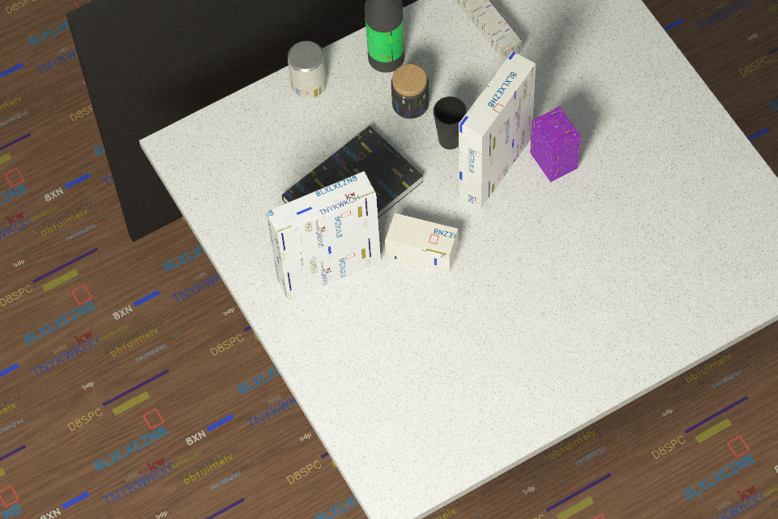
<question>gripper aperture needed for the jar?</question>
<answer>roughly 0.07 m</answer>
<question>Compute the depth of the jar in camera coordinates.</question>
<answer>Approximately 4.40 m.</answer>
<question>Please, the length of the jar?</question>
<answer>About 0.11 m.</answer>
